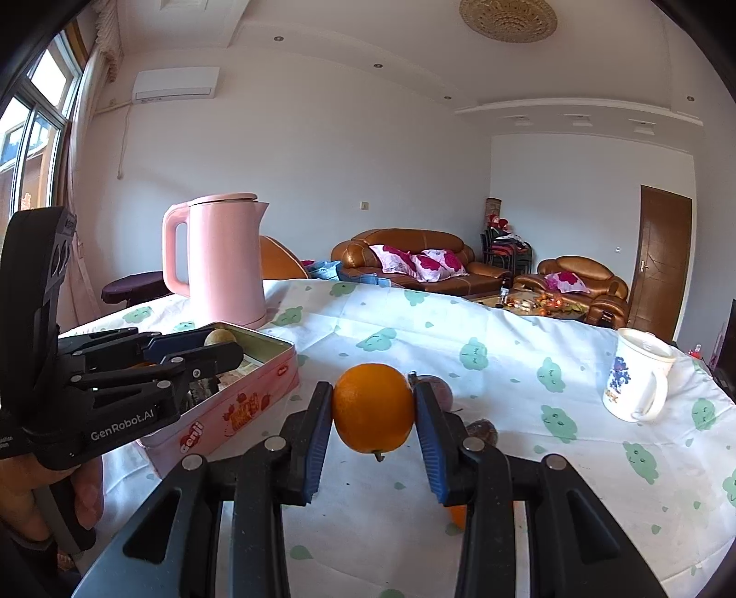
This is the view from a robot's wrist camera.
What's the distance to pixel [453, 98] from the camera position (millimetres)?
2920
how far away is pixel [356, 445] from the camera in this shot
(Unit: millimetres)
107
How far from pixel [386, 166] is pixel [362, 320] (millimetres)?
3070
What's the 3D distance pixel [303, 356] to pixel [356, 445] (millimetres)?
283
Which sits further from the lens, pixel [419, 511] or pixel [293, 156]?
pixel [293, 156]
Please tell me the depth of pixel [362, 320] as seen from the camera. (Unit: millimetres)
468
